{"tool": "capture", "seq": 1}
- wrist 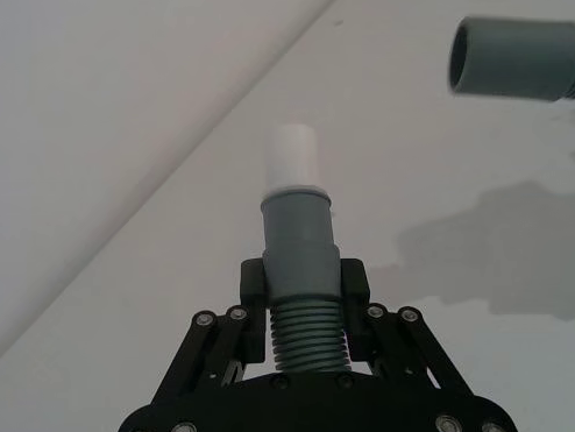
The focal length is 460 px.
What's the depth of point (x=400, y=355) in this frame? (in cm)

Seen from the camera, point (x=400, y=355) lies at a depth of 12.4 cm.

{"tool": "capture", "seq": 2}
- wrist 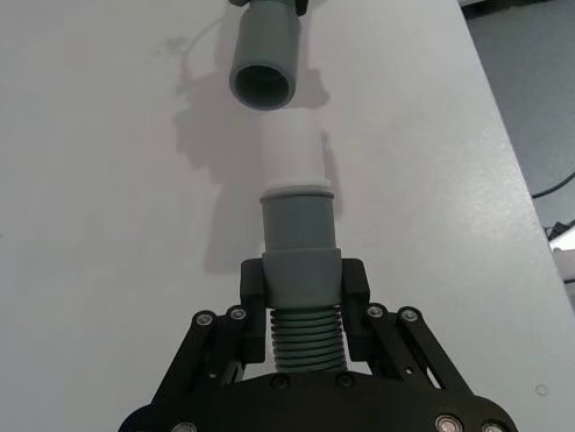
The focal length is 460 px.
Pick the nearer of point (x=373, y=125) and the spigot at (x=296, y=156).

In the depth comparison of point (x=373, y=125) and the spigot at (x=296, y=156), the closer one is the spigot at (x=296, y=156).

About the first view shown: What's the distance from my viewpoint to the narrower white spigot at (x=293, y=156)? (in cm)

Seen from the camera, the narrower white spigot at (x=293, y=156) lies at a depth of 16.3 cm.

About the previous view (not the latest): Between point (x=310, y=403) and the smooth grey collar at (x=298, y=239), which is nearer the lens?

Measured from the camera, the closer of the smooth grey collar at (x=298, y=239) and point (x=310, y=403) is point (x=310, y=403).

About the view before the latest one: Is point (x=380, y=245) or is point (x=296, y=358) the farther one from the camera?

For point (x=380, y=245) versus point (x=296, y=358), the deeper object is point (x=380, y=245).

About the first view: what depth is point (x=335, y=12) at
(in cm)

In camera coordinates, point (x=335, y=12) has a depth of 53.2 cm.

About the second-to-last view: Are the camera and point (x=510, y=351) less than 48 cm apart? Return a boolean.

True

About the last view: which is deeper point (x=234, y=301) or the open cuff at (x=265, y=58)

For point (x=234, y=301) versus the open cuff at (x=265, y=58), the deeper object is point (x=234, y=301).

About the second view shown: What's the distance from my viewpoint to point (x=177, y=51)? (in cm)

From the look of it, point (x=177, y=51) is 33.4 cm from the camera.

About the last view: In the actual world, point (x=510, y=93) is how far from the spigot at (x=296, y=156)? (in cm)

A string stretched from point (x=510, y=93) to the spigot at (x=296, y=156) would measure 113.9 cm.

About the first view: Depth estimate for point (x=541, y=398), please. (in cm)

The camera is separated from point (x=541, y=398) by 21.0 cm.

